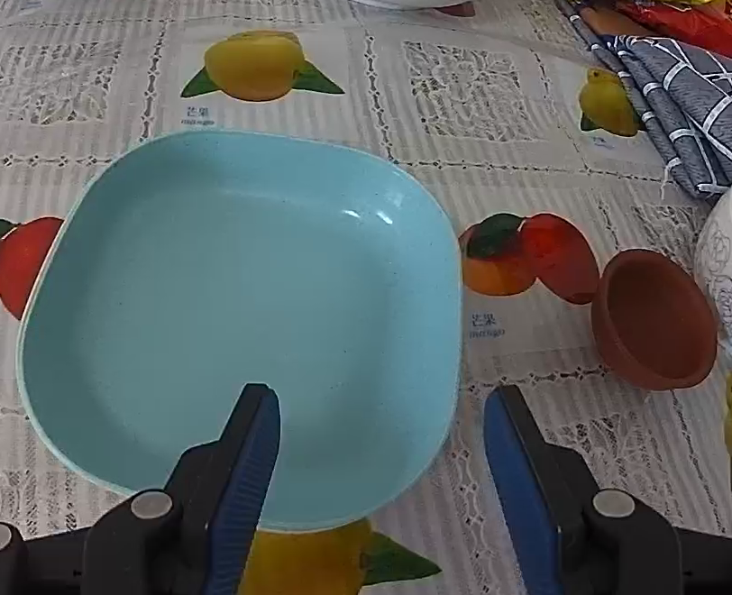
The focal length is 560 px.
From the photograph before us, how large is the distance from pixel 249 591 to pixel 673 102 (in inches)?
14.95

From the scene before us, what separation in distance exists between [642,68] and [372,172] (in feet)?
0.86

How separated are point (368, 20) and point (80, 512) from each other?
1.063 ft

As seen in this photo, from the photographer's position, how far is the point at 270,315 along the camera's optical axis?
21.0cm

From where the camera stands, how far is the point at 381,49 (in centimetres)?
31.1

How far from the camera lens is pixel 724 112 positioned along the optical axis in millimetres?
291

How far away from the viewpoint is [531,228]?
27.5 cm

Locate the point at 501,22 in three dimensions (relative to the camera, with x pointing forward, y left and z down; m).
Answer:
(0.378, -0.103, -0.209)

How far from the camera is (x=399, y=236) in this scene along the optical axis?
0.22m

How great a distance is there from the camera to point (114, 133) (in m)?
0.24

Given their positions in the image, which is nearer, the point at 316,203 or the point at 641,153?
the point at 316,203

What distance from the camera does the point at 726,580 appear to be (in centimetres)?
6.3

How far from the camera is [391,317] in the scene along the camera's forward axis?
21.3 cm

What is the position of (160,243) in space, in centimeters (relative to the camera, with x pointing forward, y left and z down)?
(20.9, 8.2, -2.0)

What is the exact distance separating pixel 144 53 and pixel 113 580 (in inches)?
11.38

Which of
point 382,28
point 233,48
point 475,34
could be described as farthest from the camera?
point 475,34

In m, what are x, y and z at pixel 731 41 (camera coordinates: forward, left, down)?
(0.400, -0.346, -0.236)

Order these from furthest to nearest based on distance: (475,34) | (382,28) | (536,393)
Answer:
(475,34) → (382,28) → (536,393)

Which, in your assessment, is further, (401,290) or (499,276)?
(499,276)

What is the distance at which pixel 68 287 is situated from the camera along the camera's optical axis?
17.7 centimetres

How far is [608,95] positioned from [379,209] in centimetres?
24.2

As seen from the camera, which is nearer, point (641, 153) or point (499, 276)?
point (499, 276)

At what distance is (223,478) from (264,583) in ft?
0.35
